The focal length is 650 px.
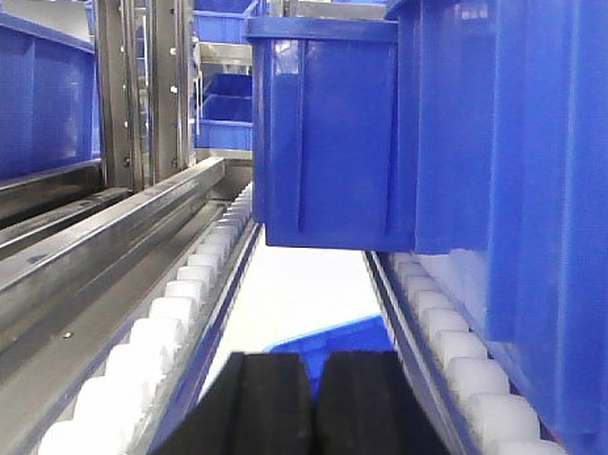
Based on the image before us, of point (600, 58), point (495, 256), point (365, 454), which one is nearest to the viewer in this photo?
point (365, 454)

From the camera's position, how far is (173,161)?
907 millimetres

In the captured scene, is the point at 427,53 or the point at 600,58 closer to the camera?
the point at 600,58

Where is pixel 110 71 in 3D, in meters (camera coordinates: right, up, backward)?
(-0.250, 0.202, -0.838)

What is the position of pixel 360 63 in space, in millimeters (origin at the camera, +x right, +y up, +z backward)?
(43, 125, -493)

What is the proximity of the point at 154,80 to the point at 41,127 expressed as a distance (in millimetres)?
163

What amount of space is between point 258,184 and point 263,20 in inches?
5.16

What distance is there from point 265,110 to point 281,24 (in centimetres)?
7.1

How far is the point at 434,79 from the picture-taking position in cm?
40.3

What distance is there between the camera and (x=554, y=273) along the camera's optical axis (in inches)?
8.13

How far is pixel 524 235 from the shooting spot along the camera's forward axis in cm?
24.0

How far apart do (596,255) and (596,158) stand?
2.8cm

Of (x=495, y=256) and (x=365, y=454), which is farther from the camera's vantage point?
(x=495, y=256)

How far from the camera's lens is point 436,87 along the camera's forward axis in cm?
39.5

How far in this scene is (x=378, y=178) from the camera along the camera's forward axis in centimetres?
51.3

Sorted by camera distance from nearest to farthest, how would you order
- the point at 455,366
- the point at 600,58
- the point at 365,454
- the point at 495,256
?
the point at 365,454 < the point at 600,58 < the point at 495,256 < the point at 455,366

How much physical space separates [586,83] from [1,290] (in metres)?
0.315

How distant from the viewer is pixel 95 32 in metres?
0.824

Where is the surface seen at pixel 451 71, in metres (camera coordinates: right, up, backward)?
(0.080, 0.086, -0.356)

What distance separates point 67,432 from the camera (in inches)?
10.84

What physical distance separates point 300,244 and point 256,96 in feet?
0.411

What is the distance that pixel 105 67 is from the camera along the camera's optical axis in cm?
83.5

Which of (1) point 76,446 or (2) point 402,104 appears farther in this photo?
(2) point 402,104
